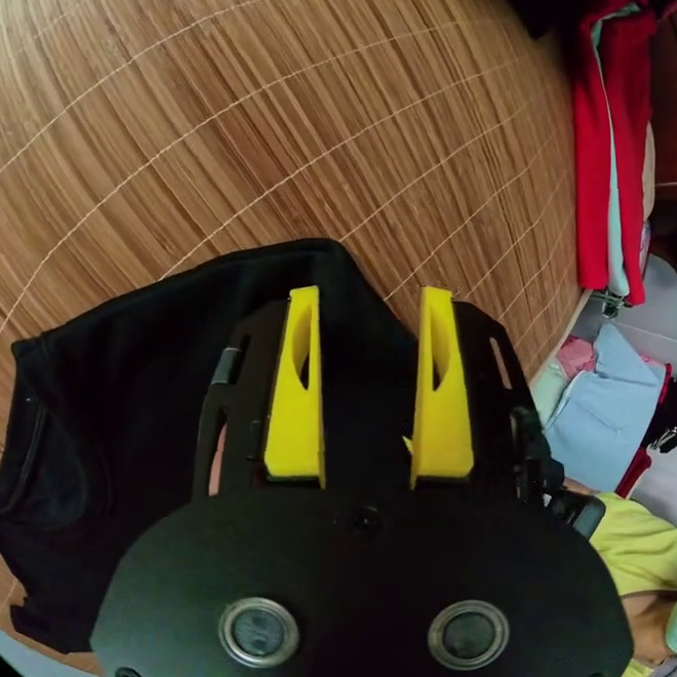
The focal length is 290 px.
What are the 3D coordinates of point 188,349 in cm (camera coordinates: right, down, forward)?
(-12.2, 1.2, 22.0)

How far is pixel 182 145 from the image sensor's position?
169 millimetres

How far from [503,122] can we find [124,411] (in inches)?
21.96

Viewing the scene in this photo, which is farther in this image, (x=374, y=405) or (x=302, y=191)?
(x=374, y=405)

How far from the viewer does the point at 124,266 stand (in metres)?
0.185

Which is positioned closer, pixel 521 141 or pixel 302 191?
pixel 302 191

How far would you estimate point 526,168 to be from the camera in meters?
0.336

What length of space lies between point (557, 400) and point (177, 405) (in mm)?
1761

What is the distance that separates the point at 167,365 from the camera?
0.712 ft

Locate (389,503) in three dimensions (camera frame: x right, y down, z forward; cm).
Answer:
(1.0, 3.4, 5.4)

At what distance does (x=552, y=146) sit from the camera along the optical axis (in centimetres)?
35.8

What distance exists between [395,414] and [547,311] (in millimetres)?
410

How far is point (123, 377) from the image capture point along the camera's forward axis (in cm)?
20.0

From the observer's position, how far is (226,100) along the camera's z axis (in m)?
0.167

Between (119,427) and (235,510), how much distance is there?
240 mm

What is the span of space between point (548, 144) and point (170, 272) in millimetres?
603

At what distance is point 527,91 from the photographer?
0.290m

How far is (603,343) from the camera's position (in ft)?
4.397

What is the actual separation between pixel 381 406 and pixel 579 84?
0.791 metres

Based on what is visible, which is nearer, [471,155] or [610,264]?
[471,155]

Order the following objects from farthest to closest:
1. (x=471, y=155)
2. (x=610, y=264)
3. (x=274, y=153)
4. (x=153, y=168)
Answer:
1. (x=610, y=264)
2. (x=471, y=155)
3. (x=274, y=153)
4. (x=153, y=168)

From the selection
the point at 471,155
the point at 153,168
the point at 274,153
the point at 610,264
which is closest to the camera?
the point at 153,168

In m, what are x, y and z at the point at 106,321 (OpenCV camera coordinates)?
(-0.170, -0.006, 0.173)
